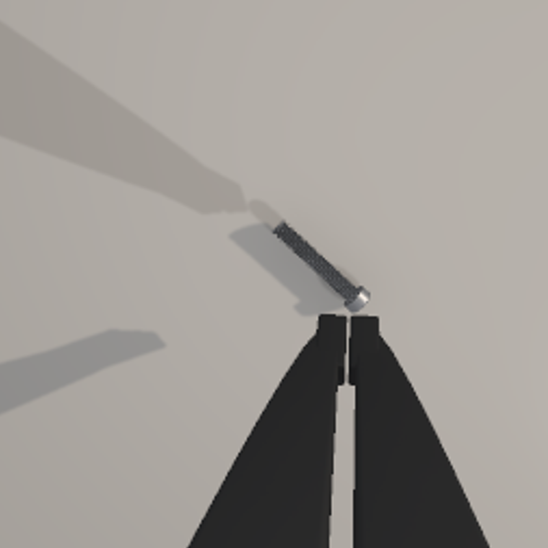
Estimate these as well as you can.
What's the distance from my viewpoint to the spot at pixel (358, 24)? Answer: 0.142 m
Determine whether the spot at pixel (494, 180) is positioned farther from the camera than the spot at pixel (542, 486). True or false? Answer: False
How far back from the lens is the bolt at (323, 269)? Answer: 0.156 m
